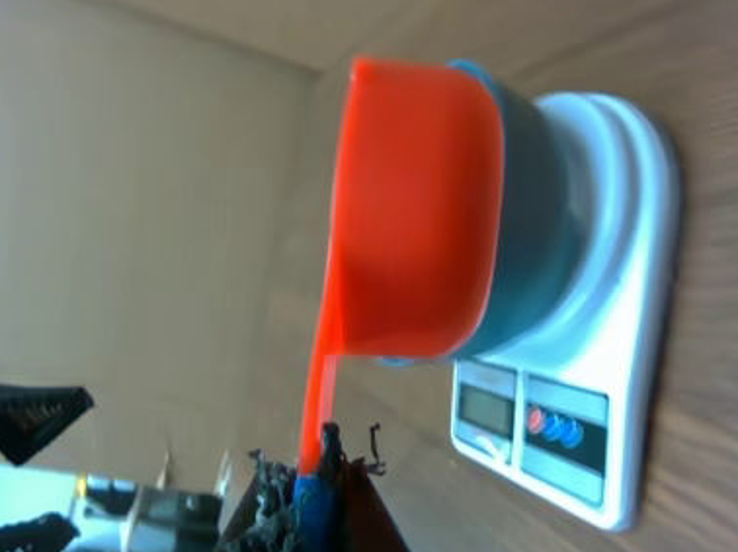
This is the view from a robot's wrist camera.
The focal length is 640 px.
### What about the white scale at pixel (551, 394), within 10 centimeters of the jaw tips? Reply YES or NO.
NO

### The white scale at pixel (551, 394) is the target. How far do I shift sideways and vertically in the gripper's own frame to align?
11.5 centimeters to the right, 12.9 centimeters down

